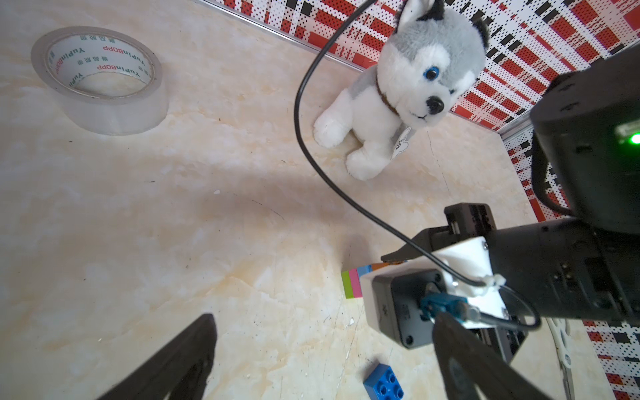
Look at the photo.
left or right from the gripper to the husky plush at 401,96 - Right.
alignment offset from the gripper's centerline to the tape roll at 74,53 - 26 centimetres left / 11 centimetres up.
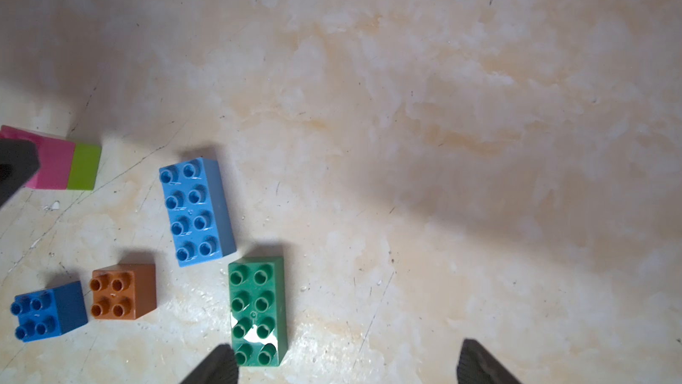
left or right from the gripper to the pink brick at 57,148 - Left.
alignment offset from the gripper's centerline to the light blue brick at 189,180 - 10 centimetres left / 2 centimetres up.
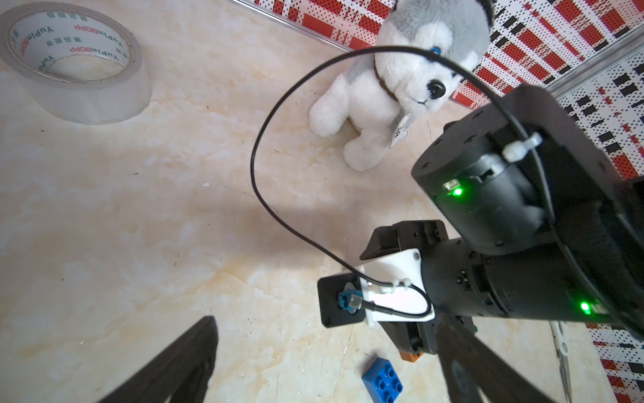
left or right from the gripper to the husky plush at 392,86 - Right.
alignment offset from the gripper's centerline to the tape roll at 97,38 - 24 centimetres left / 12 centimetres up.
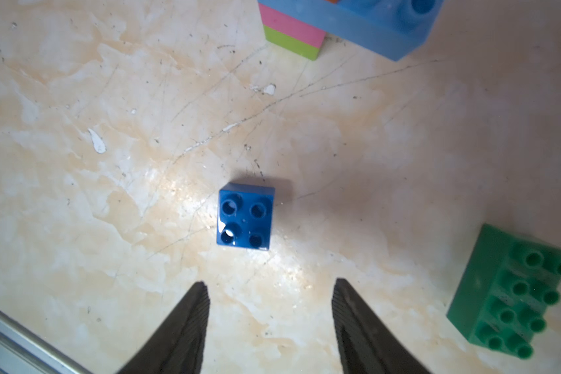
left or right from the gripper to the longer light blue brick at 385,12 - Right.
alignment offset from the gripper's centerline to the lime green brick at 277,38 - 0 centimetres right / 10 centimetres up.
